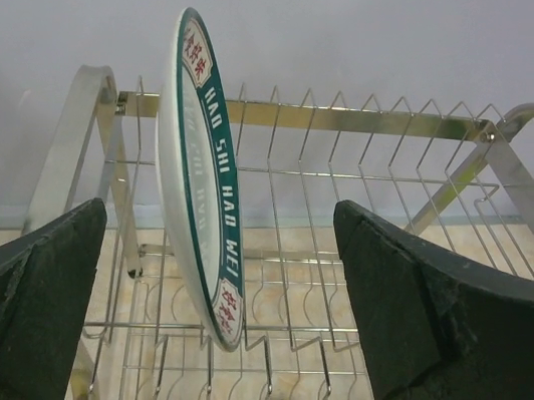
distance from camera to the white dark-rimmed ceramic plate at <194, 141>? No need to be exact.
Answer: 279 millimetres
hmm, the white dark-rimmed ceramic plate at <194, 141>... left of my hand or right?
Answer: Left
